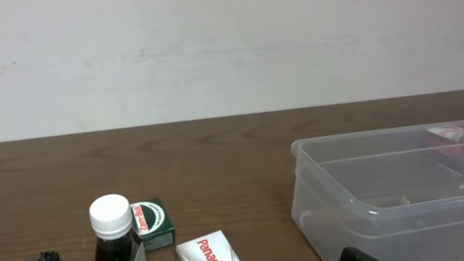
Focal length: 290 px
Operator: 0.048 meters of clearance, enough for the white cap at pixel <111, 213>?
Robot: yes
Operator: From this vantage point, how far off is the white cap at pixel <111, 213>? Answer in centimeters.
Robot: 20.6 centimeters
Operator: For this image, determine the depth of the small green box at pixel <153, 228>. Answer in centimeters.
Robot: 31.3 centimeters
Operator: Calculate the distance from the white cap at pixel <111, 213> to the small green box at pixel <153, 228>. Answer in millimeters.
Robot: 114 millimeters
